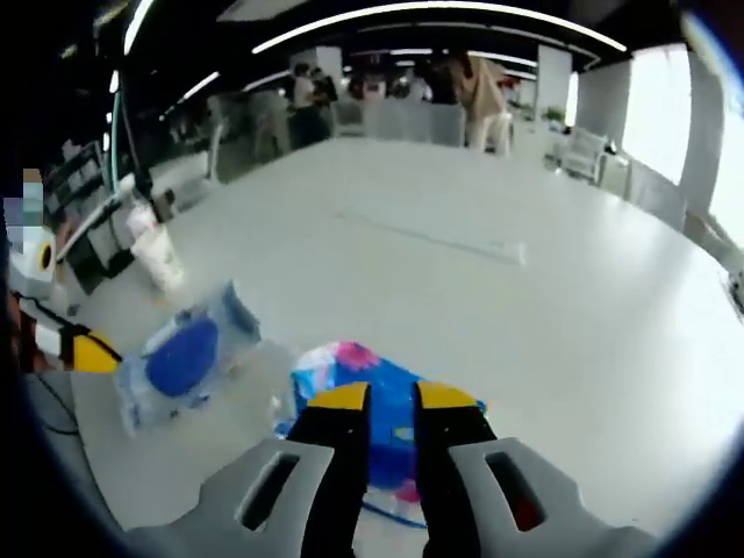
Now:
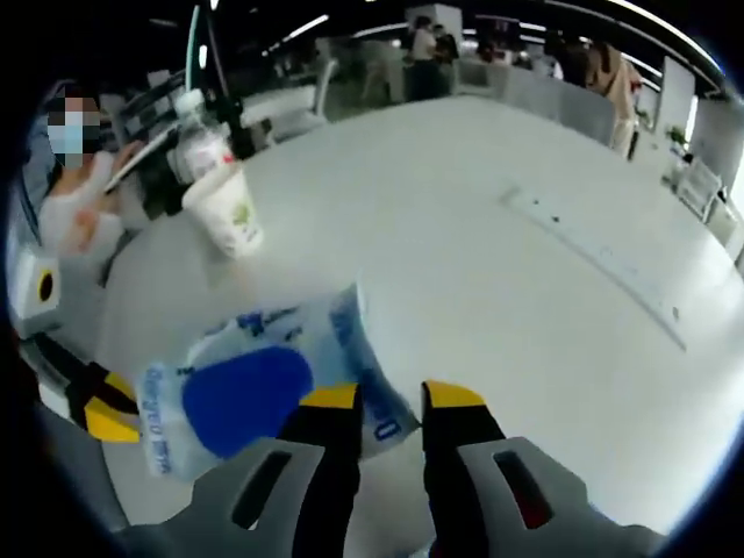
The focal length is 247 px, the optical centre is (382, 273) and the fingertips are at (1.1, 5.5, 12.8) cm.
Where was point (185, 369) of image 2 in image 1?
[146, 355]
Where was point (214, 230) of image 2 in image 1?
[153, 268]
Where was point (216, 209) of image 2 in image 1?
[154, 255]
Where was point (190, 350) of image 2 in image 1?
[147, 343]
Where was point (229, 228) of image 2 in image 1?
[162, 266]
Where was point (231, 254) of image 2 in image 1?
[163, 286]
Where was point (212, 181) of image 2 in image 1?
[147, 239]
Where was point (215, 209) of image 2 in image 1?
[153, 255]
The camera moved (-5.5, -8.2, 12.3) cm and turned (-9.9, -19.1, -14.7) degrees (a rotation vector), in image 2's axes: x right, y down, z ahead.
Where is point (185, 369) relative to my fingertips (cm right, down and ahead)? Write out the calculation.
Match in image 1: (146, 355)
Lens distortion: too large to triangulate
Depth by eye: about 13.6 cm
Right of the camera: about -15.4 cm
Down from the camera: about 7.5 cm
Offset = (right, down, depth) - fingertips = (-15.4, 7.5, 13.6) - (1.1, 5.5, 12.8) = (-16.5, 2.0, 0.8) cm
Would closing now pinch that exact spot? no
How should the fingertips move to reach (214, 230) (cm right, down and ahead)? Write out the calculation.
Match in image 1: (153, 268)
Lens distortion: too large to triangulate
Depth by eye: about 18.2 cm
Right of the camera: about -15.1 cm
Down from the camera: about -3.8 cm
Offset = (right, down, depth) - fingertips = (-15.1, -3.8, 18.2) - (1.1, 5.5, 12.8) = (-16.2, -9.3, 5.4) cm
Would closing now pinch that exact spot? no
